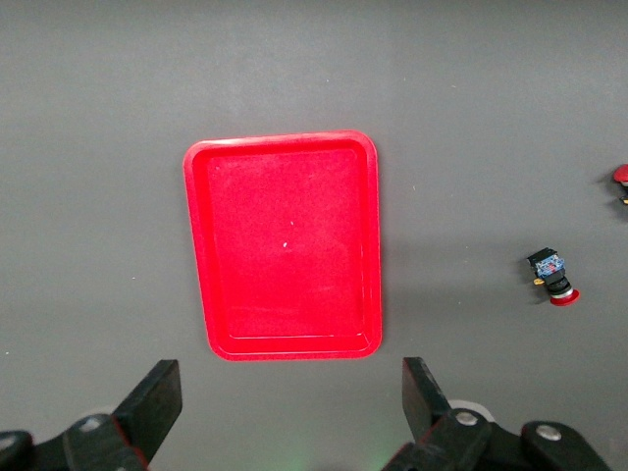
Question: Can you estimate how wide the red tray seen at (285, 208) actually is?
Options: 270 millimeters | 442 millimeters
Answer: 270 millimeters

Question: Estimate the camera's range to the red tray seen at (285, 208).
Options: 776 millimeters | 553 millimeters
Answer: 553 millimeters

